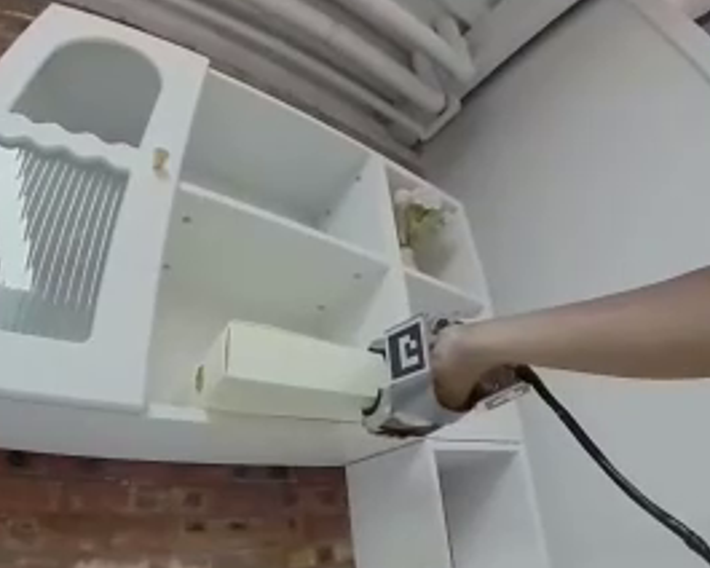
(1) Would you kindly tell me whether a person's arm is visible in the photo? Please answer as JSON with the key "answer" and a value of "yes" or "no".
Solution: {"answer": "yes"}
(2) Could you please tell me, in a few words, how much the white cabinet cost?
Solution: Sorry, the photo can't show that.
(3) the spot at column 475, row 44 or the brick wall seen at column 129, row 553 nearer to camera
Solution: The brick wall seen at column 129, row 553
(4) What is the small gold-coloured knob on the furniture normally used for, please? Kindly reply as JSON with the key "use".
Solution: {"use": "pulling the door open or pushing it closed"}
